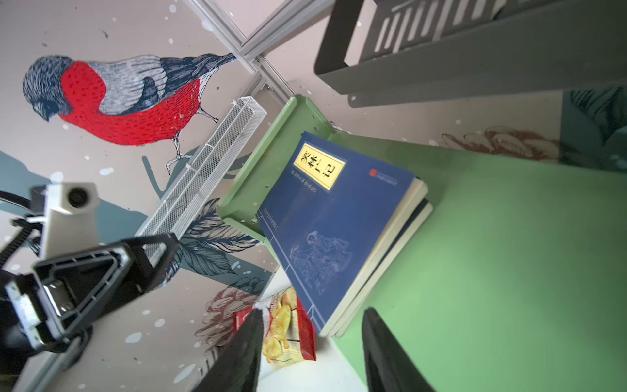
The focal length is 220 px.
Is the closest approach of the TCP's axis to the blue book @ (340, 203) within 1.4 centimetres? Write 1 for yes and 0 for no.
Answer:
0
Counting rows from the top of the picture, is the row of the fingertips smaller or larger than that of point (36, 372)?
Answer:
smaller
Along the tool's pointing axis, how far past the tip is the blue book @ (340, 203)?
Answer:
approximately 11.2 centimetres
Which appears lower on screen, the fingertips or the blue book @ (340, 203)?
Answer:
the fingertips
